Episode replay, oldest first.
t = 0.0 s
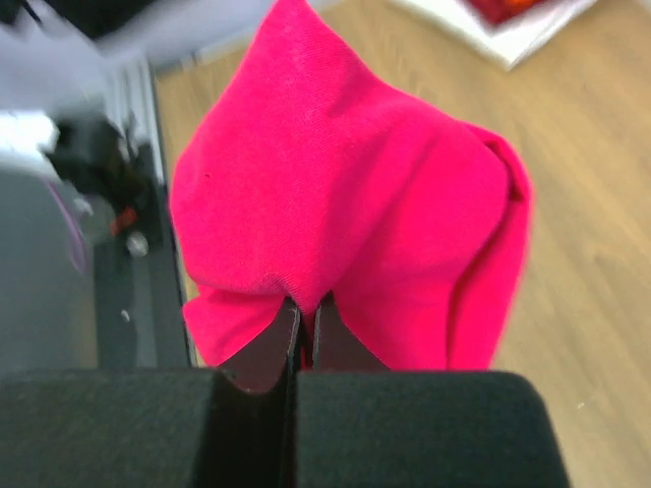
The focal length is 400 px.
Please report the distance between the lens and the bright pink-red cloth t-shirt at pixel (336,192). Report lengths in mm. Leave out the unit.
129
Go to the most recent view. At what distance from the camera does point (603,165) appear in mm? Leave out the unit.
449
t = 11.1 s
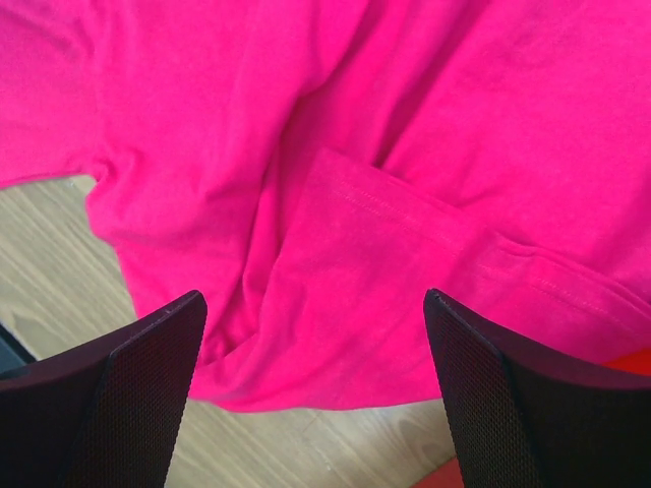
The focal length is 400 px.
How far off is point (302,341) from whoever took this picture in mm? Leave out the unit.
277
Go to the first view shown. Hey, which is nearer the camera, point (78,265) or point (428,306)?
point (428,306)
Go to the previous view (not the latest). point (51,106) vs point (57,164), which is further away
point (51,106)
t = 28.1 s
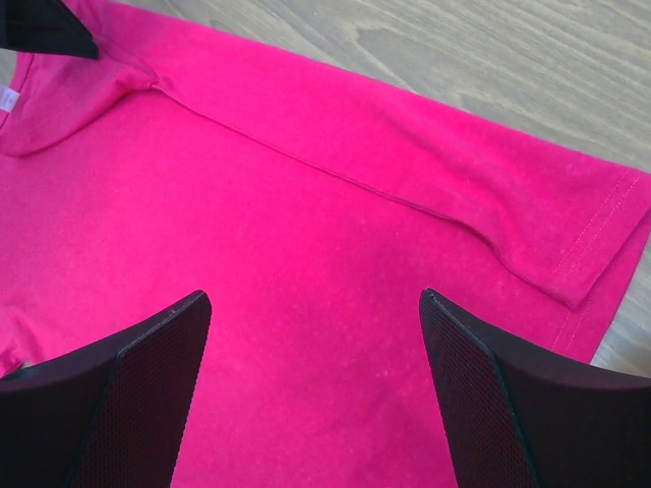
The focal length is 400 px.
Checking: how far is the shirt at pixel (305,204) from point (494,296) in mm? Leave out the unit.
154
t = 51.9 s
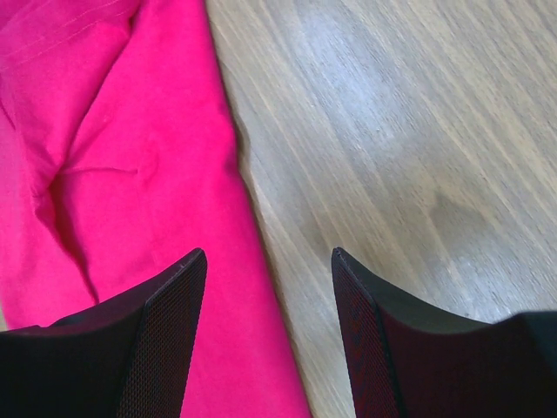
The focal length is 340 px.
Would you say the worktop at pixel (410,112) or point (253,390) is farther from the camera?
point (253,390)
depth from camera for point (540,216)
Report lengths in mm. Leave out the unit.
163
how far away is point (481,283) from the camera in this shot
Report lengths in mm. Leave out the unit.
175
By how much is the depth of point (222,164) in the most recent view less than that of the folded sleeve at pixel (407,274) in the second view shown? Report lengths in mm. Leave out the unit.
49
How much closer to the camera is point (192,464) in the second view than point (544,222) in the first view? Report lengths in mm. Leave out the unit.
126
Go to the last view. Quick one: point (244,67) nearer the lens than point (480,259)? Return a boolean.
false
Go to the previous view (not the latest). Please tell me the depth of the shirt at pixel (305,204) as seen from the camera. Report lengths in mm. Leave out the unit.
318
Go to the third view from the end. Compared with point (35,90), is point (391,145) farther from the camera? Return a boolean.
false
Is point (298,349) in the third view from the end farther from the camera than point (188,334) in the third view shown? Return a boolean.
true
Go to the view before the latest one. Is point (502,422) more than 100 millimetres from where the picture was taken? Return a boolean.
false
